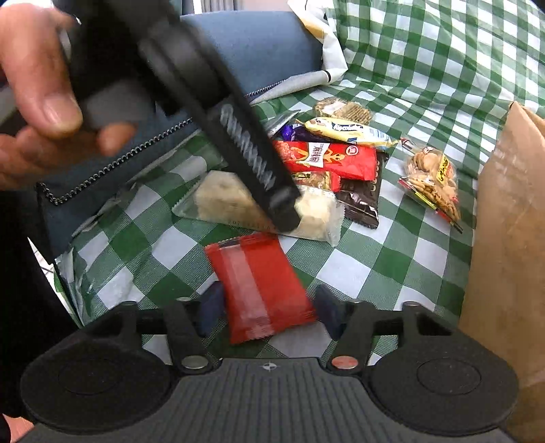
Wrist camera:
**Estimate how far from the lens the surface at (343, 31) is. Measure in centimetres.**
39.5 cm

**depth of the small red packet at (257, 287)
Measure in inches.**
5.8 in

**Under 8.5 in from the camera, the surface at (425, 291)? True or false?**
true

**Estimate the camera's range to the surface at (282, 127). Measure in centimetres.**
30.2 cm

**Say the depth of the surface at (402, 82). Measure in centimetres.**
42.2 cm

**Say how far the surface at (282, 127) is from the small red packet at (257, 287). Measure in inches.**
8.9 in

